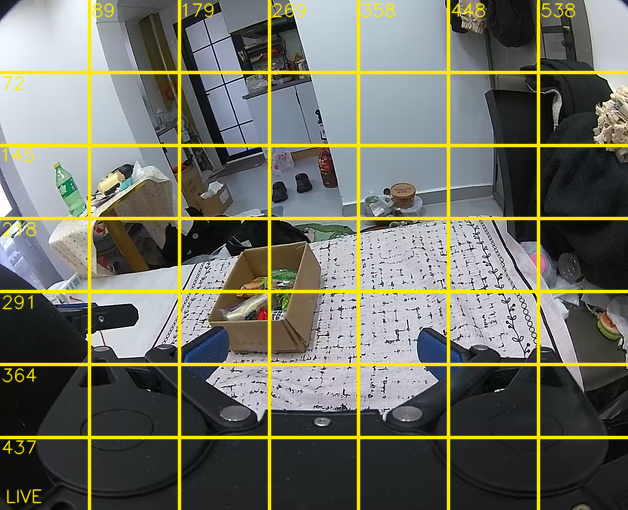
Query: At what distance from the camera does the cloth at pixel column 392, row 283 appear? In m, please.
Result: approx. 0.56 m
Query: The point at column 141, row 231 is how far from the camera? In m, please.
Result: approx. 1.54 m
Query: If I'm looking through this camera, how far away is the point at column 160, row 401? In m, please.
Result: approx. 0.05 m
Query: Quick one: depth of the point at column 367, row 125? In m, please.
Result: approx. 1.40 m
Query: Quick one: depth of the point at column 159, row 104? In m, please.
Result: approx. 2.61 m
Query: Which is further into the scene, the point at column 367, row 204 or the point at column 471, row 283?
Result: the point at column 367, row 204
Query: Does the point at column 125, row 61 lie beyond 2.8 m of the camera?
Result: nope
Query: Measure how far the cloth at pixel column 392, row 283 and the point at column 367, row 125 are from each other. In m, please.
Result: approx. 1.12 m
